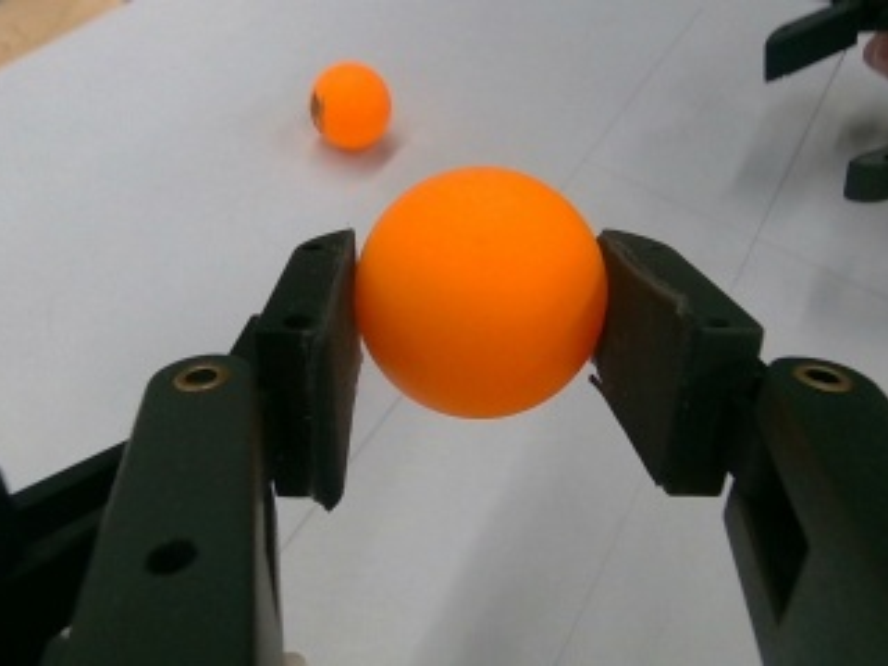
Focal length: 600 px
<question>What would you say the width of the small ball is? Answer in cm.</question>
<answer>I'd estimate 3.7 cm.</answer>
